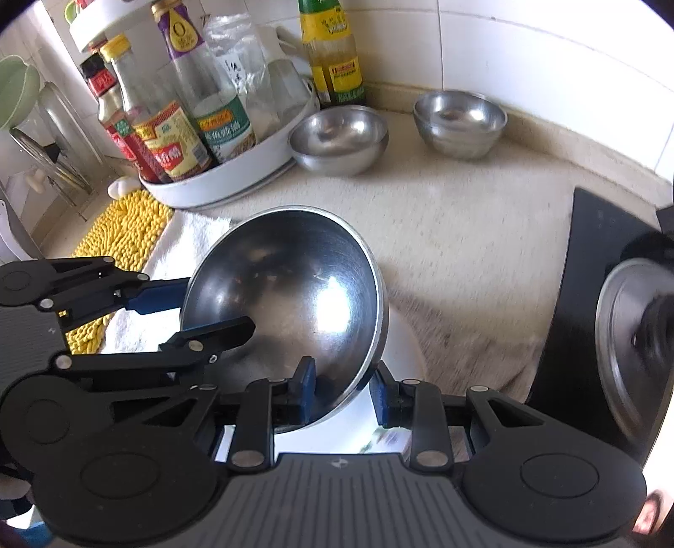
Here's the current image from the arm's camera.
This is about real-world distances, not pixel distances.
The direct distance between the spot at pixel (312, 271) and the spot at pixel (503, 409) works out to 11.7 cm.
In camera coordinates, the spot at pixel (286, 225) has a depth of 15.7 cm.
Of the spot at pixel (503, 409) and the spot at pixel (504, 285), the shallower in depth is the spot at pixel (503, 409).
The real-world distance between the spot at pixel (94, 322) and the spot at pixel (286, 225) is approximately 32.4 cm.
